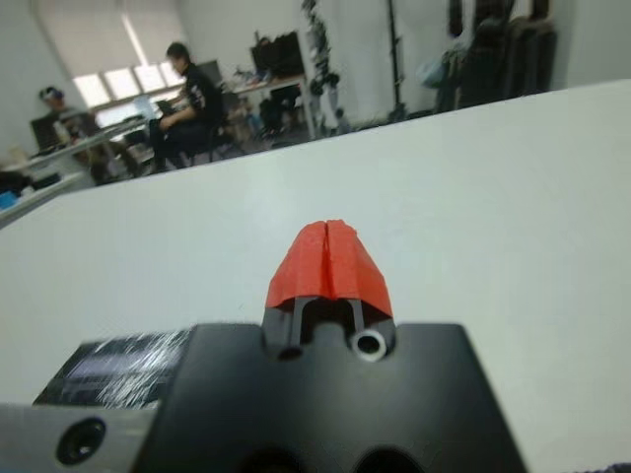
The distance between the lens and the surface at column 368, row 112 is 3.13 meters.
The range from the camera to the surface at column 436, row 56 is 2.73 meters.
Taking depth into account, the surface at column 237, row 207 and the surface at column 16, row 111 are 3.79 meters apart.
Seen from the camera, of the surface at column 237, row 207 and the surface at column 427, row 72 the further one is the surface at column 427, row 72.
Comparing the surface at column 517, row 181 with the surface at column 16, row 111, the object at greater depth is the surface at column 16, row 111.
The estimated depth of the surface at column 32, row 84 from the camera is 2.77 meters.
